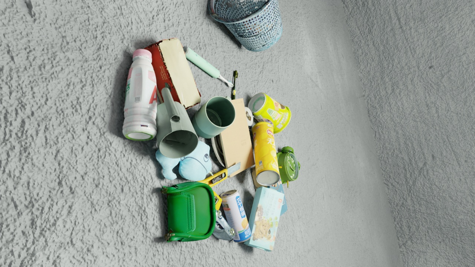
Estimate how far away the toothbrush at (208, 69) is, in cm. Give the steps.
Opposite edges: (183, 49), (233, 86)
Real span across the line of sight ≈ 17.9 cm
Span in pixels = √((233 - 183)² + (86 - 49)²) = 62 px
Focal length ≈ 340 px
Distance from the camera = focal length × real span / span in pixels = 340 × 17.9 / 62 = 98.2 cm
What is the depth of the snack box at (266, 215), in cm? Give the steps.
Opposite edges: (271, 188), (258, 248)
Real span across the line of sight ≈ 18.1 cm
Span in pixels = √((271 - 258)² + (248 - 188)²) = 61 px
Distance from the camera = focal length × real span / span in pixels = 340 × 18.1 / 61 = 100.9 cm
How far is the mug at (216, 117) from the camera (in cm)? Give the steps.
Opposite edges: (195, 131), (231, 102)
Real span across the line of sight ≈ 11.8 cm
Span in pixels = √((231 - 195)² + (131 - 102)²) = 46 px
Distance from the camera = focal length × real span / span in pixels = 340 × 11.8 / 46 = 87.2 cm
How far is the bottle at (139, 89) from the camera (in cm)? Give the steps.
Opposite edges: (141, 49), (139, 140)
Real span across the line of sight ≈ 19.5 cm
Span in pixels = √((141 - 139)² + (140 - 49)²) = 91 px
Distance from the camera = focal length × real span / span in pixels = 340 × 19.5 / 91 = 72.9 cm
